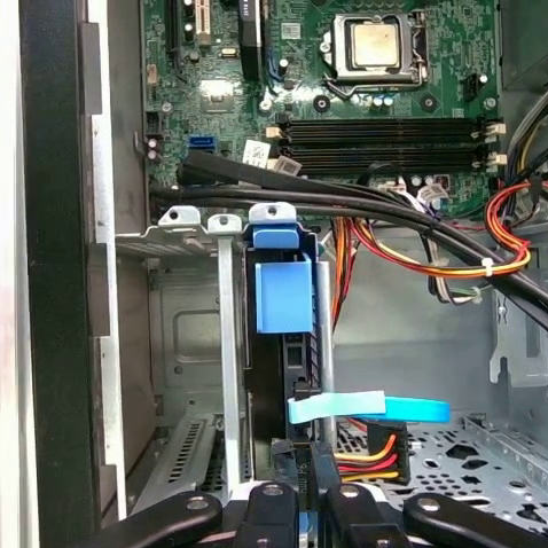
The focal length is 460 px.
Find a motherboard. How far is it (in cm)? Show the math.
Position in the image: (339, 88)
Endpoints: (146, 107), (496, 107)
Size in pixels = 496 - 146 = 350 px
Real size ~ 24.5 cm
Depth = focal length * real size / size in pixels = 460 * 24.5 / 350 = 32.2 cm
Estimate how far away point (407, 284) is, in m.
0.332
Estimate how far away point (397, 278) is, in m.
0.332
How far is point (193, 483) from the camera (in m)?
0.210
